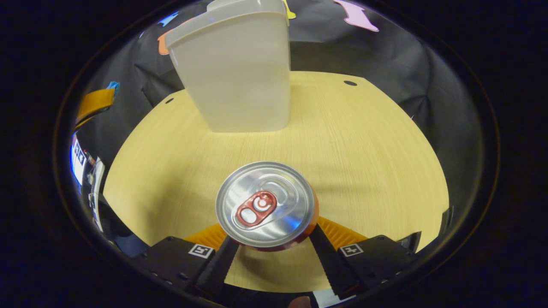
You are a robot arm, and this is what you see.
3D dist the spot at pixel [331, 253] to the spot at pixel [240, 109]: 9.5 in.
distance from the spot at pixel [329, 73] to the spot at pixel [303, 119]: 16.9 in.
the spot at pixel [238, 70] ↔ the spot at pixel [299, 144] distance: 6.4 in.
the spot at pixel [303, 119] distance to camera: 10.3 in.
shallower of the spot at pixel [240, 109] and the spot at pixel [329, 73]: The spot at pixel [240, 109].
